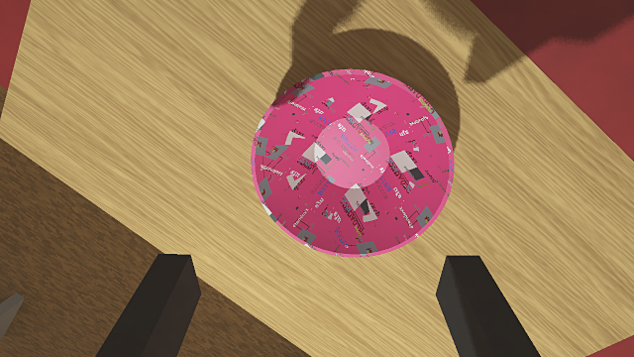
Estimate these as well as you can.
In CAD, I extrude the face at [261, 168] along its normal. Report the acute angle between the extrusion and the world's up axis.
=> 54°.
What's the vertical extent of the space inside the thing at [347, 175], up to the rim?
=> 4.3 centimetres.
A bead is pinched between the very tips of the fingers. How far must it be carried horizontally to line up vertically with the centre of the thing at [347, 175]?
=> 0.5 centimetres.
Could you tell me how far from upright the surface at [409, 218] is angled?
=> 39°.
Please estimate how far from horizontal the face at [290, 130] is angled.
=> 49°.
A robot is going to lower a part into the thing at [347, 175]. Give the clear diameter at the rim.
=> 13.6 centimetres.
